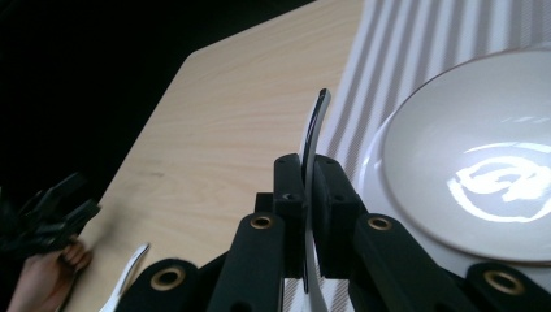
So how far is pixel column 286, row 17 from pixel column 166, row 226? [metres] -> Best guess: 0.404 m.
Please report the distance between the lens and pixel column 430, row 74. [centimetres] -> Estimated at 26.1 cm.
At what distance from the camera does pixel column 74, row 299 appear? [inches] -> Its depth is about 17.5 in.
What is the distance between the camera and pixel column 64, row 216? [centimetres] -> 40.5 cm, roughly.
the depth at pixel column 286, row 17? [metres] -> Somewhere near 0.506 m.
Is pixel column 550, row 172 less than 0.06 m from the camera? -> no
